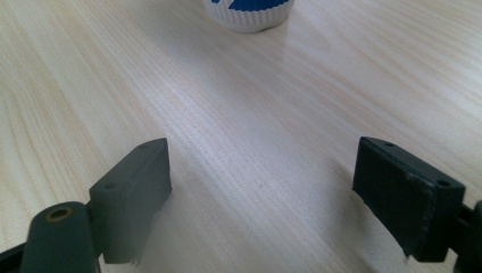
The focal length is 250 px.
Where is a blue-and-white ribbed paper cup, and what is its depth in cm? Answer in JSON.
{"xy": [248, 16], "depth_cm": 14.3}
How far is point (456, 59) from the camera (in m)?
0.144
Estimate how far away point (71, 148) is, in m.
0.113
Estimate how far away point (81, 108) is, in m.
0.124
